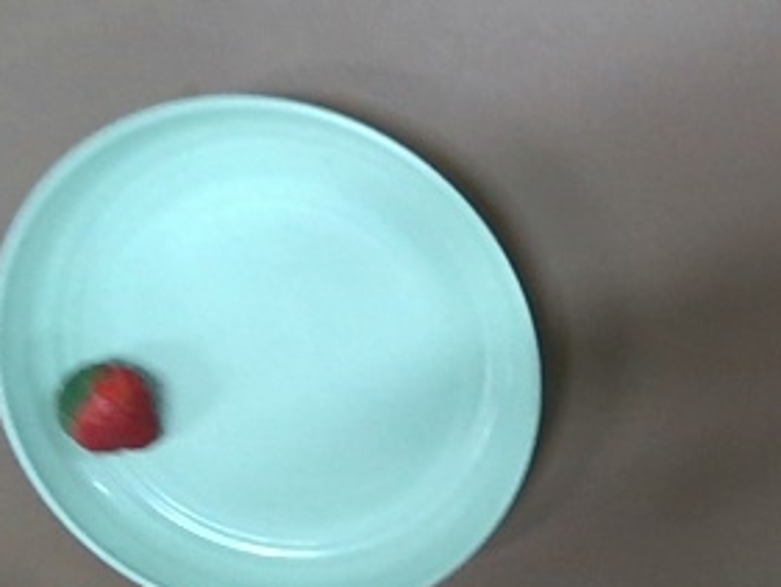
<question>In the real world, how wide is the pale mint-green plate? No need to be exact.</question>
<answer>~8 inches</answer>
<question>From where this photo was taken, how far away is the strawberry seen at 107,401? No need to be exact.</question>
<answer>~15 inches</answer>
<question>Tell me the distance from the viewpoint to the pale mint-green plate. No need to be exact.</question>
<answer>~15 inches</answer>
